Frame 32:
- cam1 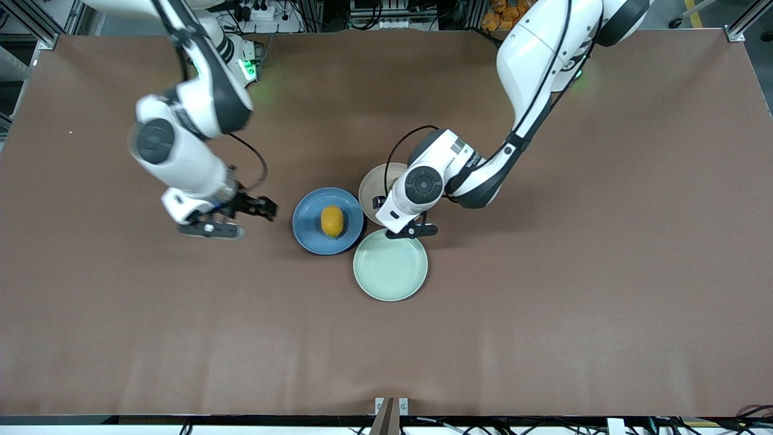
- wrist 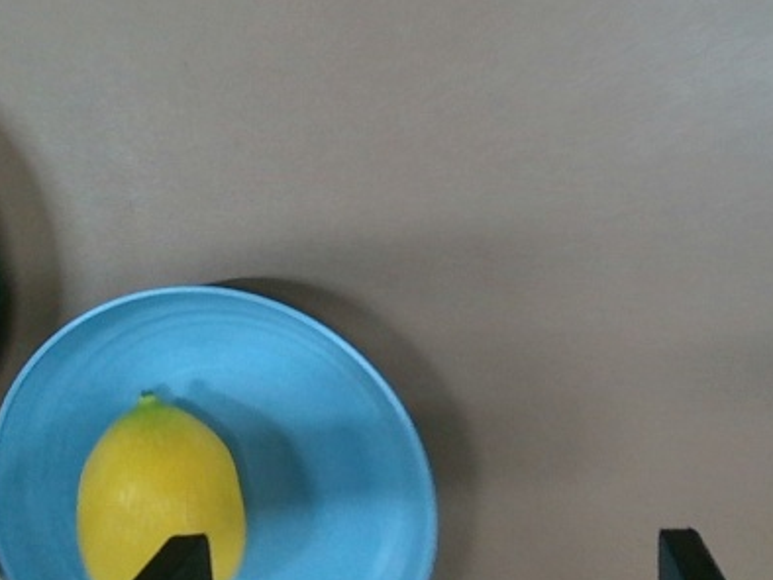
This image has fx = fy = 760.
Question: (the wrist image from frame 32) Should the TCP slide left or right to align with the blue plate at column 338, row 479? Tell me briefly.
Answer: Looks like left.

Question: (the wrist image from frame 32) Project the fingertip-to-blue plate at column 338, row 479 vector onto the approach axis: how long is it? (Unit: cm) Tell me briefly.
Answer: About 16.4 centimeters.

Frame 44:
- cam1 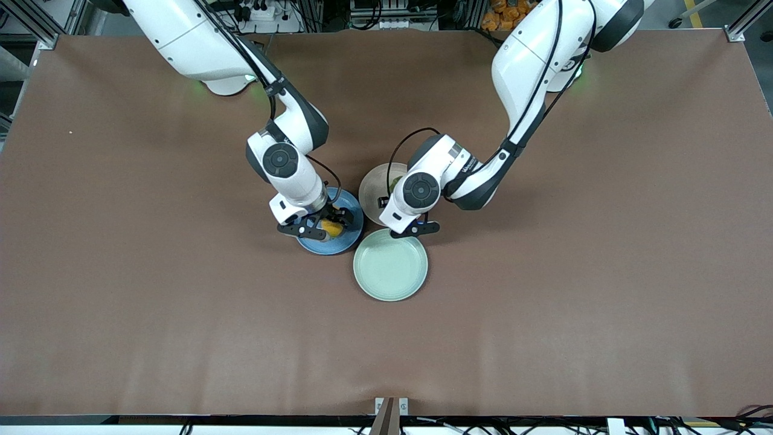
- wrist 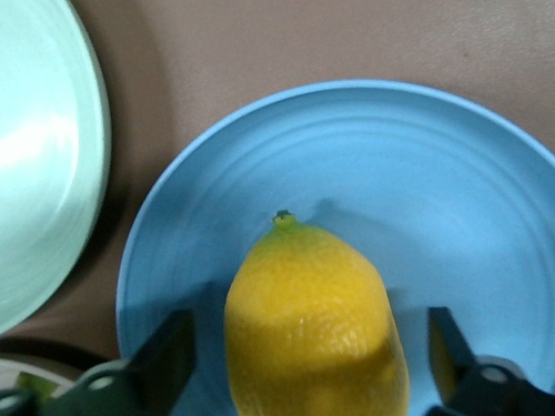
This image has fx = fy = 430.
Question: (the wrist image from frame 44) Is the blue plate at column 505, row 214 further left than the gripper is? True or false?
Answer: False

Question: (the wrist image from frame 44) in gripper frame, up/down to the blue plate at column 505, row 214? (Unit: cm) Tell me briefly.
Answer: That's 4.0 centimeters up, gripper frame.

